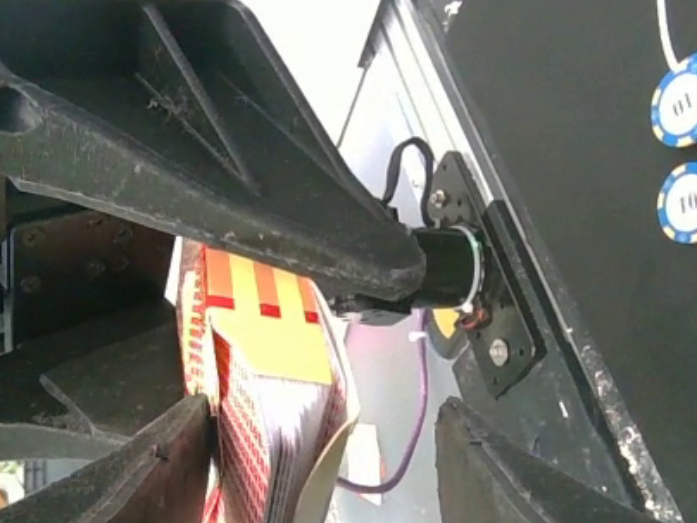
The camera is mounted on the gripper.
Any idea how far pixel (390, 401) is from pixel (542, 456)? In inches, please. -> Around 9.7 in.
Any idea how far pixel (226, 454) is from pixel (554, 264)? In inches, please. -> Around 14.2 in.
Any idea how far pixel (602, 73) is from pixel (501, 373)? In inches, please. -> Around 8.4 in.
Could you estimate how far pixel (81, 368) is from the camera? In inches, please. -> 7.0 in or so.
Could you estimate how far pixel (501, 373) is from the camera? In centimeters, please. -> Approximately 49.5 cm.
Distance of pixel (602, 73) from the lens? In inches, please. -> 16.1 in from the camera.
